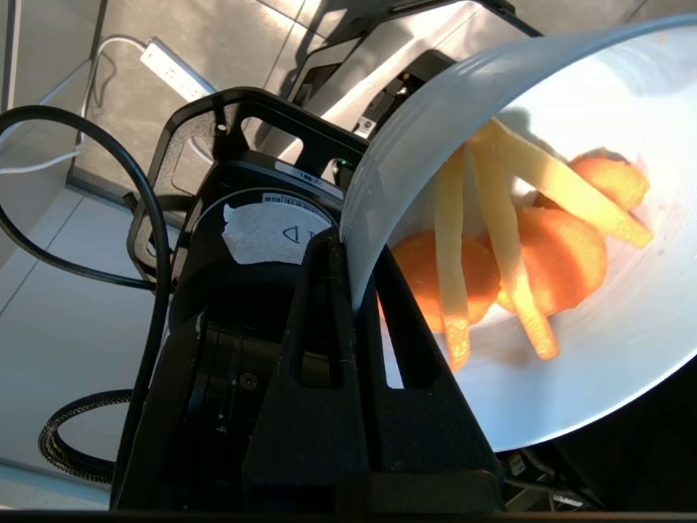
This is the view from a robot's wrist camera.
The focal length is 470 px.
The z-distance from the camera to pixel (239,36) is 1.03 metres.
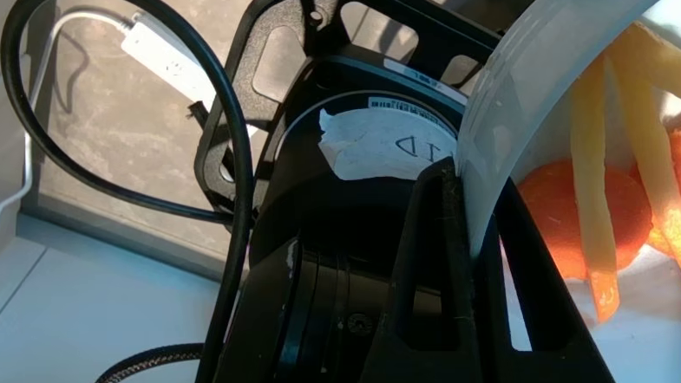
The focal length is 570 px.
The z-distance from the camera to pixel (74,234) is 1.08 metres.
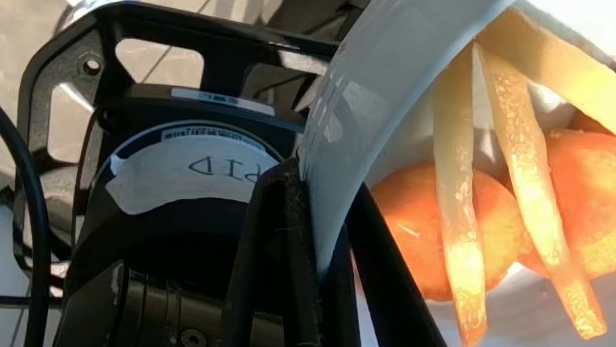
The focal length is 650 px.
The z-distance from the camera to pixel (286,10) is 0.72 metres.
